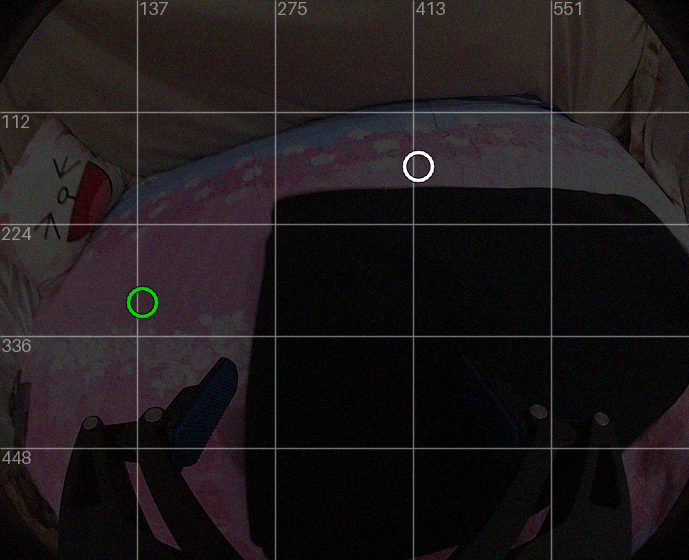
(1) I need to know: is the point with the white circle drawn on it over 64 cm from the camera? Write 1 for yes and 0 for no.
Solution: 0
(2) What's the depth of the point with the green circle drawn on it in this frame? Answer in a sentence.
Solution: The camera is 22.7 cm from the point with the green circle drawn on it.
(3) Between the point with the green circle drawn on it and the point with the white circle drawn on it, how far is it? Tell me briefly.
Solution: About 34.7 cm.
